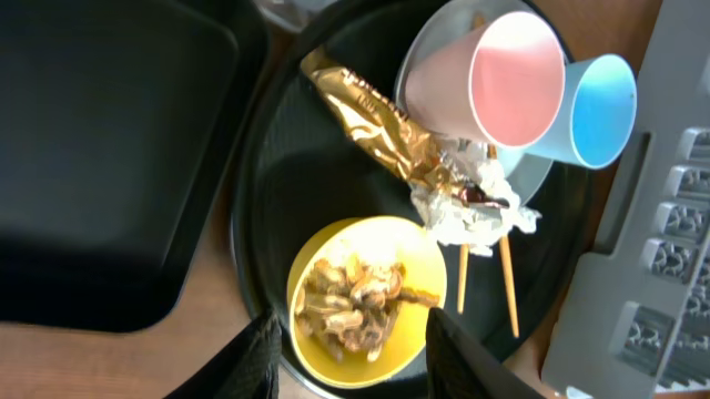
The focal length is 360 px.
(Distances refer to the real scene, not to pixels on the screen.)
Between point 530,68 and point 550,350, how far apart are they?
0.356m

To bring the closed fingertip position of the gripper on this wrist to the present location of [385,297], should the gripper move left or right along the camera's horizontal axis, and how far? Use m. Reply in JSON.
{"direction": "right", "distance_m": 0.024}

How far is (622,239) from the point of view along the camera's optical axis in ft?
1.305

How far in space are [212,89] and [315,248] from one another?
119 millimetres

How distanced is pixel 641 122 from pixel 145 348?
1.738ft

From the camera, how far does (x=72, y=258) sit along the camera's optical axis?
0.201 m

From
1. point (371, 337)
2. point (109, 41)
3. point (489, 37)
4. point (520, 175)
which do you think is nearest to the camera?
point (109, 41)

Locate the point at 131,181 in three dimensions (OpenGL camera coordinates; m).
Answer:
(-0.131, 0.011, -0.208)

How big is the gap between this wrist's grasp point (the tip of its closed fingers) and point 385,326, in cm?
18.8

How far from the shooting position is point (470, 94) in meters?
0.206

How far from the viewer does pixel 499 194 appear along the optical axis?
28.5 centimetres

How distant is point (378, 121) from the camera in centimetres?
23.8

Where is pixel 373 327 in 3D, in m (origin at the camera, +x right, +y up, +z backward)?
(0.012, -0.092, -0.259)

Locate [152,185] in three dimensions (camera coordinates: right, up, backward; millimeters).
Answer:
(-121, 9, -214)

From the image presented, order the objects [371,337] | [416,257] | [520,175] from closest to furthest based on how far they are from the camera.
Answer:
[371,337] → [416,257] → [520,175]

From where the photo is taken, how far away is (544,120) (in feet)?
0.742

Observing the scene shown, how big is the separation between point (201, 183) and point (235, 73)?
0.236 feet

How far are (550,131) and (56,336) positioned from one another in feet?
1.114

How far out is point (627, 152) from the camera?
0.423 metres

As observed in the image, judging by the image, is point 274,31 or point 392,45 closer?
point 274,31

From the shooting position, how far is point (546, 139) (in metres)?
0.262

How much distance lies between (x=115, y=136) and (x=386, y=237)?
0.189m

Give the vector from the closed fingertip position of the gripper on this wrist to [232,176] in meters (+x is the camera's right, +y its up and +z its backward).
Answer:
(-0.078, 0.049, -0.134)

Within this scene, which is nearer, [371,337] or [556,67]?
[556,67]

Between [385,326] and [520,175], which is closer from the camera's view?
[385,326]

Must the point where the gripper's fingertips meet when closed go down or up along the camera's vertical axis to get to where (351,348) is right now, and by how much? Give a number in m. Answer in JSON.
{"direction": "down", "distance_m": 0.074}

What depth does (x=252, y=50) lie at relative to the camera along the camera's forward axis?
0.216 metres
